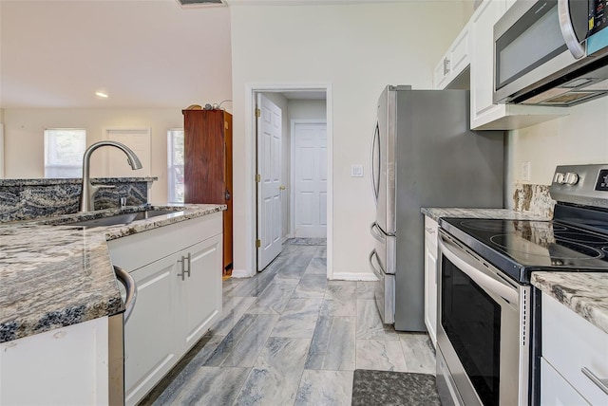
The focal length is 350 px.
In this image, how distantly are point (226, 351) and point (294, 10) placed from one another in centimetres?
312

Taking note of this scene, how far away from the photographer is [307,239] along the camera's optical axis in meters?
5.86

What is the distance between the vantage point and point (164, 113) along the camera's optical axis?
6895 millimetres

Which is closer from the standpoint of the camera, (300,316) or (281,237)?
(300,316)

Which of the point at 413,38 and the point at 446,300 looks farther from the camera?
the point at 413,38

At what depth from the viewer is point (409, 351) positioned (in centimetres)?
204

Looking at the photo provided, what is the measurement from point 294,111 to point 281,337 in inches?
174

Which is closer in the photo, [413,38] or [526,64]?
[526,64]

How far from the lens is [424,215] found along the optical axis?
221 cm

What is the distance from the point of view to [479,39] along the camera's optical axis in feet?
6.36

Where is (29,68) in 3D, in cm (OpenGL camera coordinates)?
(-433, 212, -547)

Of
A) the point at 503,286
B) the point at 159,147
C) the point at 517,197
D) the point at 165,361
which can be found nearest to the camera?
the point at 503,286

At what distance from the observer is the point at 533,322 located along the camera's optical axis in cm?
78

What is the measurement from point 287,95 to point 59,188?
4323 mm

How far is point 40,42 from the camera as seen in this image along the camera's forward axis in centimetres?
475

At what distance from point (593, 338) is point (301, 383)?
140 centimetres

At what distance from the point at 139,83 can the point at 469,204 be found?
568cm

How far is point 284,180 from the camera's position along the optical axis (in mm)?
5555

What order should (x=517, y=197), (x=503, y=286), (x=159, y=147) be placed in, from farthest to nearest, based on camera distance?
(x=159, y=147) → (x=517, y=197) → (x=503, y=286)

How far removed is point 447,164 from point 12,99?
26.3 feet

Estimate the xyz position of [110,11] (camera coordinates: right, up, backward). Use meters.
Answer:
(-2.21, 2.19, -3.96)

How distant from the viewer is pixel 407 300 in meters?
2.27

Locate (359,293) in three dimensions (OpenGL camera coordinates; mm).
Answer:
(491, -802, -3062)
